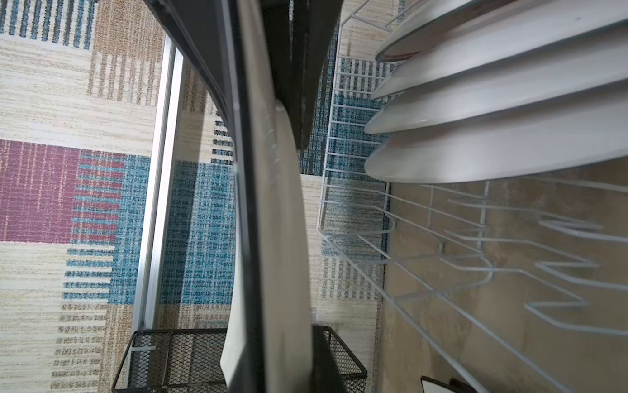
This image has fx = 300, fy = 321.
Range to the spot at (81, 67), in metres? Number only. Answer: 0.418
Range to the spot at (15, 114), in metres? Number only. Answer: 0.394
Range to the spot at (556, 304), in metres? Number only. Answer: 0.279
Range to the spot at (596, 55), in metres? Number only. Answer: 0.128
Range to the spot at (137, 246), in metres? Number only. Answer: 0.462
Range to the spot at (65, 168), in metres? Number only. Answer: 0.420
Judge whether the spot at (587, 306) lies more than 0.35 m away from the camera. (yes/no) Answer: No
